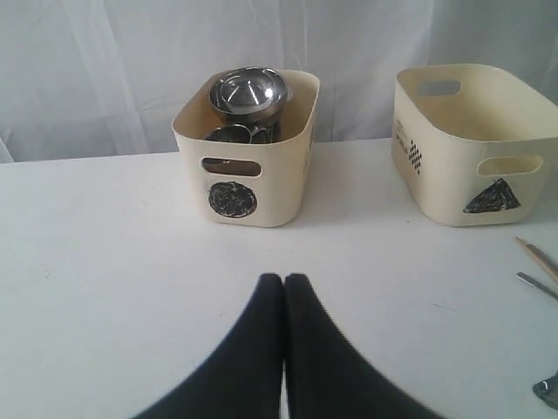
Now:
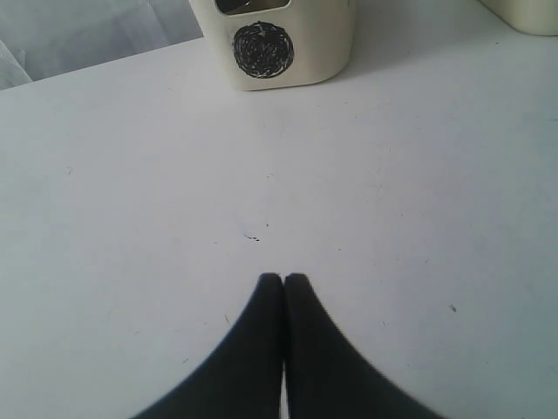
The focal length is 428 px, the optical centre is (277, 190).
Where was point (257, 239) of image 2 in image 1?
hidden
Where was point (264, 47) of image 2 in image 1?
[234, 198]
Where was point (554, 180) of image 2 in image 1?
[428, 361]
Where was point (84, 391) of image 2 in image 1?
out of view
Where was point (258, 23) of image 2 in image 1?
[232, 182]
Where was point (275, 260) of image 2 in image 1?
hidden
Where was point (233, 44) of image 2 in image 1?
[209, 190]
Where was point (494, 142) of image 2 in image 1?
[394, 318]
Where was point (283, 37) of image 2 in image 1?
[250, 194]
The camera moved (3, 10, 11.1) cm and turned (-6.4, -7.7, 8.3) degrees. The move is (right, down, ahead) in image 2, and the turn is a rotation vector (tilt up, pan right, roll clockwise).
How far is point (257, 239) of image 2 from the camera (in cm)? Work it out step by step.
In image 1: hidden, so can't triangulate
Depth by eye: about 32.4 cm
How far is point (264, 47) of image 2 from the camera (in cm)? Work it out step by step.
In image 1: (234, 198)
Lens distortion: small
Corrected for the turn = (234, 198) rotated by (6.4, 7.7, -8.3) degrees = (290, 152)
Disparity in y = 152 - 47 = 105 px
Pixels from centre = 152 - 190 = -38 px
Depth = (focal length * move down - pixels from centre * move ahead) / disparity = (428 * 10 - (-38) * 11.1) / 105 = (4280 - (-421.8)) / 105 = 4701.8 / 105 = 44.8 cm
